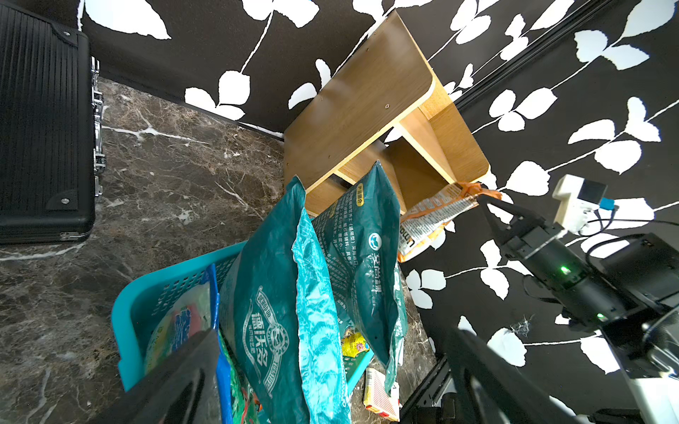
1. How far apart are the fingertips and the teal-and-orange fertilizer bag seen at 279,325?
8.5 centimeters.
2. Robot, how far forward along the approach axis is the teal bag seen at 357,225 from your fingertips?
17.0 centimeters.
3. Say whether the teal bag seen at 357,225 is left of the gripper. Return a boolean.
False
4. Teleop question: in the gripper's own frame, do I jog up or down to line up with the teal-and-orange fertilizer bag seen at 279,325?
Down.
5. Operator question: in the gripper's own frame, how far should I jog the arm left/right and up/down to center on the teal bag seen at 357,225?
2.7 centimeters right / 5.3 centimeters down.
